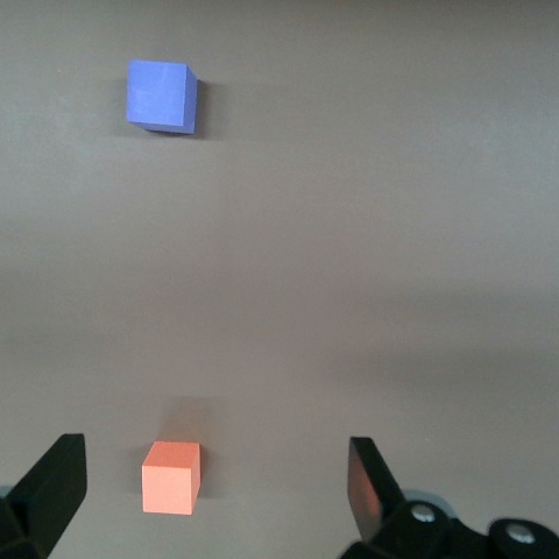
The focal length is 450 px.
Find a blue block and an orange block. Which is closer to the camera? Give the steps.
Blue block: at (161, 87), depth: about 45.0 cm
Orange block: at (171, 468), depth: about 54.0 cm
Compare the depths: 45.0 < 54.0
Closer to the camera: blue block
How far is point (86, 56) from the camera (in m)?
0.507
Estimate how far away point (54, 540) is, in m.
0.123
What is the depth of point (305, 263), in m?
0.538
